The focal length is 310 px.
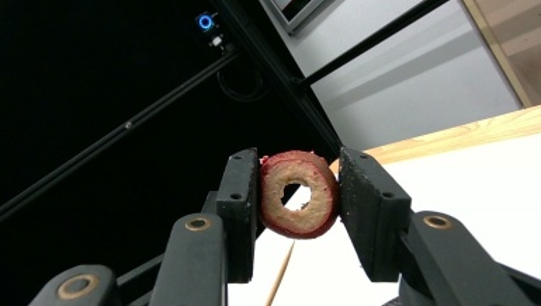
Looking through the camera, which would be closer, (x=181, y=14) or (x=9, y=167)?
(x=9, y=167)

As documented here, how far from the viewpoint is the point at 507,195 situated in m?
0.265

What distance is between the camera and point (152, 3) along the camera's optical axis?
135.6 centimetres

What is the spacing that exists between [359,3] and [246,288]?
1.318m

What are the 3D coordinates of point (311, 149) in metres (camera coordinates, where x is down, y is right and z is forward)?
(-0.019, 0.221, 1.661)

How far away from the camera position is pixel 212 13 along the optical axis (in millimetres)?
1487

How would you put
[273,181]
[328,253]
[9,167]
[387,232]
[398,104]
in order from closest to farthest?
1. [387,232]
2. [273,181]
3. [328,253]
4. [9,167]
5. [398,104]

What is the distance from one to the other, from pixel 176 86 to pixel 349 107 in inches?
36.74

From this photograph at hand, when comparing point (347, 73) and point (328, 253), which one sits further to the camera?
point (347, 73)

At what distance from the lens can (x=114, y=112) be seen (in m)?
1.217

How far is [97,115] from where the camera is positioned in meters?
1.185

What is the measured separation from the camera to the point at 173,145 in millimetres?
1304

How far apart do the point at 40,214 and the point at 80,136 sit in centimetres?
30.0

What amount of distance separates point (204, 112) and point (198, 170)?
0.875 feet

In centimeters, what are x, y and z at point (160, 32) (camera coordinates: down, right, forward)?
(-53.5, -48.8, 136.1)

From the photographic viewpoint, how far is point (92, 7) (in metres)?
1.225

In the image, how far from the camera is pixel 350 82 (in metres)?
1.637
